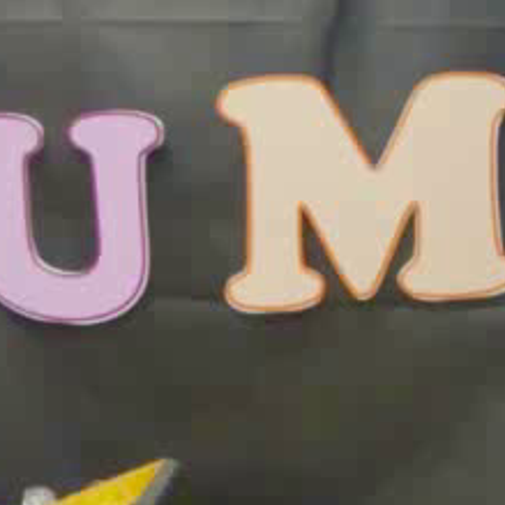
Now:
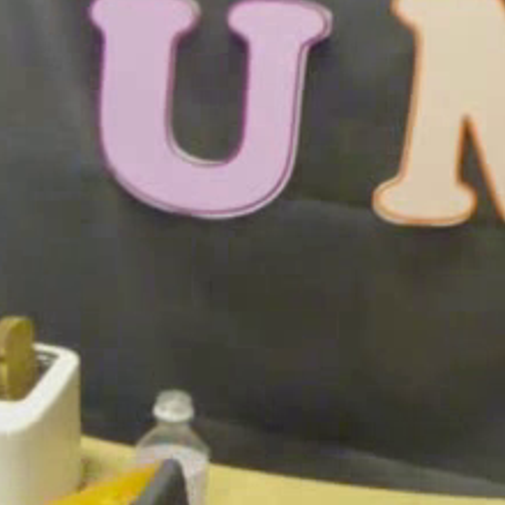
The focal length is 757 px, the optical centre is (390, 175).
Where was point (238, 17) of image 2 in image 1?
[79, 133]
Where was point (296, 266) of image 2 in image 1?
[167, 361]
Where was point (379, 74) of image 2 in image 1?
[216, 173]
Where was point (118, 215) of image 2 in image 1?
[0, 329]
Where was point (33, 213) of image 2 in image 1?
out of view
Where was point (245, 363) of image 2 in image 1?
[138, 457]
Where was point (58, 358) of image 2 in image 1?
out of view
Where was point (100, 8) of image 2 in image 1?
out of view
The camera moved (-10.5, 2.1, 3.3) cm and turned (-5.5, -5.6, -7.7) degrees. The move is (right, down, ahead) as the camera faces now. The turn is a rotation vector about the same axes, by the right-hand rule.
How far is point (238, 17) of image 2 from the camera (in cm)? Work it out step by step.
In image 1: (79, 133)
Lens distortion: too large to triangulate
Depth: about 93.5 cm
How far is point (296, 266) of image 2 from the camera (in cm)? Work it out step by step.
In image 1: (167, 361)
Lens distortion: too large to triangulate
Depth: about 92.8 cm
